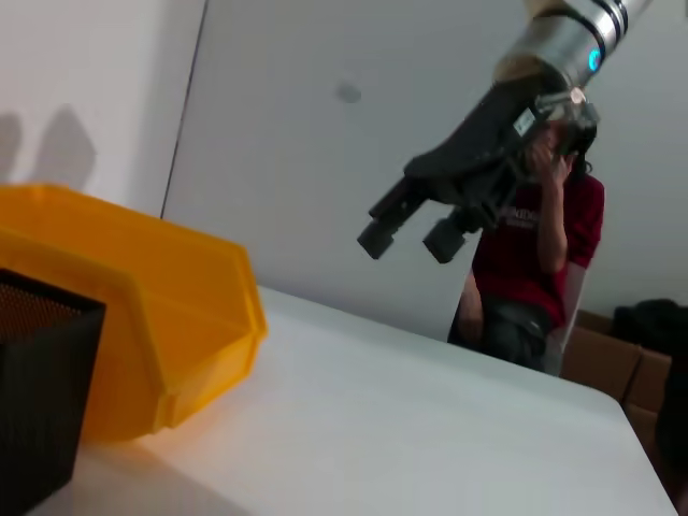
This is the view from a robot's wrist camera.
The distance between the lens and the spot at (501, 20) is 74.6 centimetres.
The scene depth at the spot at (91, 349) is 34.0 centimetres.
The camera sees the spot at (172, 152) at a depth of 84.7 centimetres.
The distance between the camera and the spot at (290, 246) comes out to 84.1 centimetres.
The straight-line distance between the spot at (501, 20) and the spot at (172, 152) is 43.0 centimetres.
